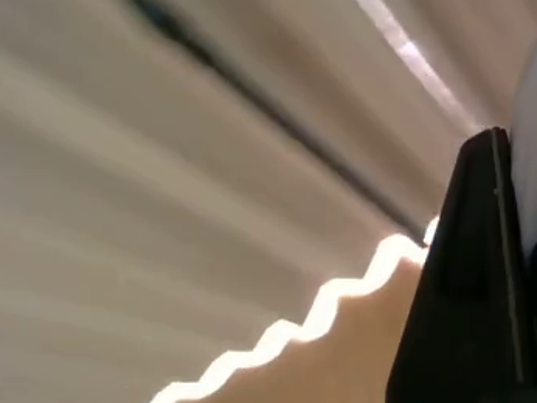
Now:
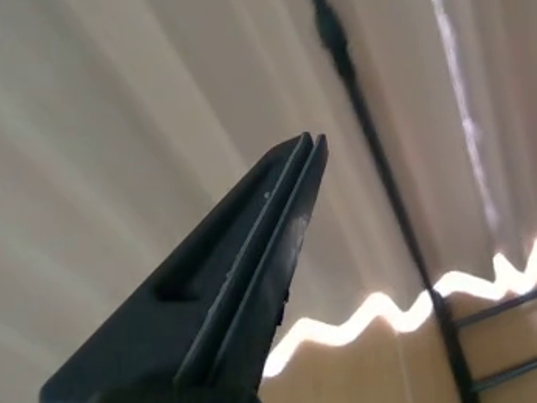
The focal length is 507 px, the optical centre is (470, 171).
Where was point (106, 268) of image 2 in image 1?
[132, 279]
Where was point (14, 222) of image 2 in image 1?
[26, 263]
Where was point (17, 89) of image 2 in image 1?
out of view
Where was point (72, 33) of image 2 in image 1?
out of view
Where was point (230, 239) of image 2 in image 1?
on the gripper
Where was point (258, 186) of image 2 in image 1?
on the gripper
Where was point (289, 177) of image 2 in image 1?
on the gripper
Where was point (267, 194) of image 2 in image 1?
on the gripper
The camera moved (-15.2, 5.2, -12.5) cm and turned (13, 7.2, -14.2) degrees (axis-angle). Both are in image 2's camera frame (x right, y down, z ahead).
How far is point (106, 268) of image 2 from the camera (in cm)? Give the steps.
Same point in image 1: (132, 279)
Lens distortion: small
With the camera's turn undone = (132, 279) rotated by (-13, -7.2, 14.2) degrees = (-30, 312)
Disparity in x = -30 - 106 = -136 px
Pixels from centre = -30 - 470 = -500 px
Depth = (focal length * move right - pixels from centre * move ahead) / disparity = (507 * (-15.2) - (-500) * (-12.5)) / (-136) = (-7706.4 - 6250) / (-136) = -13956.4 / (-136) = 102.6 cm
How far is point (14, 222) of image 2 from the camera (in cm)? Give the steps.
Same point in image 1: (26, 263)
Lens distortion: too large to triangulate
Depth ~ 91.2 cm
